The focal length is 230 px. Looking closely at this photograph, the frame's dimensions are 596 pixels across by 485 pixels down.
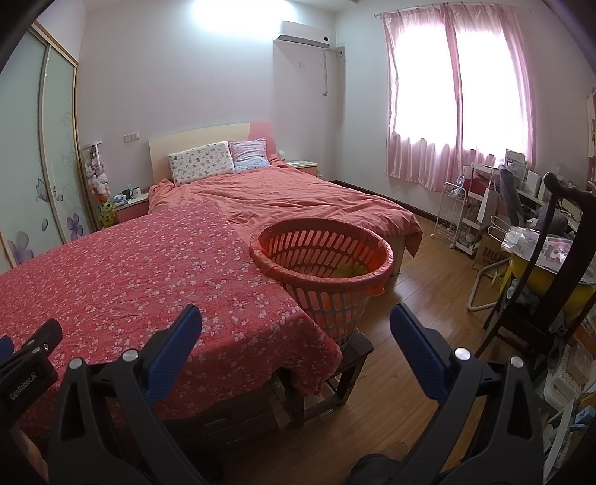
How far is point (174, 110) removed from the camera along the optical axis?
6.524 feet

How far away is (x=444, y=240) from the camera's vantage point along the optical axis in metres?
1.94

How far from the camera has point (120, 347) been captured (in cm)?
20.9

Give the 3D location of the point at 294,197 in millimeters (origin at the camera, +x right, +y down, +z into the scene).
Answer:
(-16, -321, 1565)

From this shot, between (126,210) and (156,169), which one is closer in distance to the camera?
(126,210)

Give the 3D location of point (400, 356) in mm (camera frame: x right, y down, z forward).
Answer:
(514, 560, 957)

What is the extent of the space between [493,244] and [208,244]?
194.9cm

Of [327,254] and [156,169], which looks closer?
[327,254]

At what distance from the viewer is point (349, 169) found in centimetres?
328.4

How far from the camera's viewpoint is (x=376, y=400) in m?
0.77

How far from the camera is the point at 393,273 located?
1.51 meters

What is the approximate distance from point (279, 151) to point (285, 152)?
11.3 cm

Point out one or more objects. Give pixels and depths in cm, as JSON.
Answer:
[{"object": "small stool", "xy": [354, 358], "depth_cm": 52.4}, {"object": "orange basket", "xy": [320, 257], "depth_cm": 60.4}, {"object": "bed", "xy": [298, 202], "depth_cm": 144.2}]

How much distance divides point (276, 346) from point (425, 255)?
1.85m

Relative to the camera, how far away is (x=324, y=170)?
343.4 cm

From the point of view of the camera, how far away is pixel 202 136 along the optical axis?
2.23 m

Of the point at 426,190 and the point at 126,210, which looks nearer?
the point at 126,210

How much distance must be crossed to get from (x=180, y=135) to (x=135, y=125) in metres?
0.58
